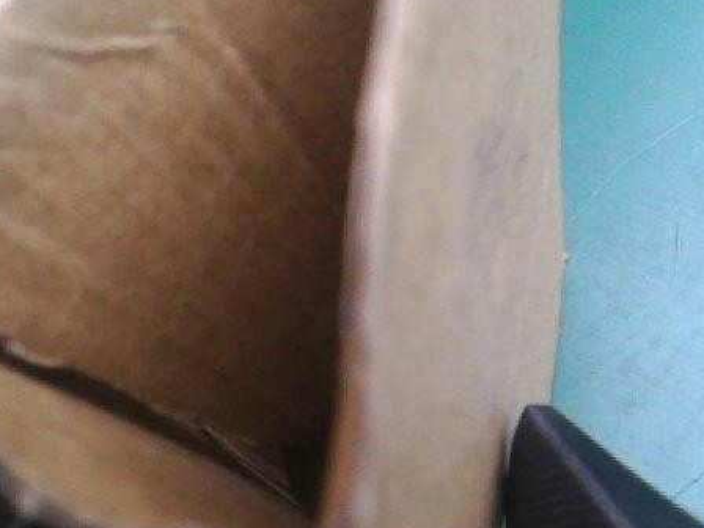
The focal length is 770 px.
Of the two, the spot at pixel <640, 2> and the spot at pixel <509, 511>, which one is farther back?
spot at pixel <640, 2>
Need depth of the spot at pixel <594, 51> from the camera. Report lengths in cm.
24.9
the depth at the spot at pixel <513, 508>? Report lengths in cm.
12.0
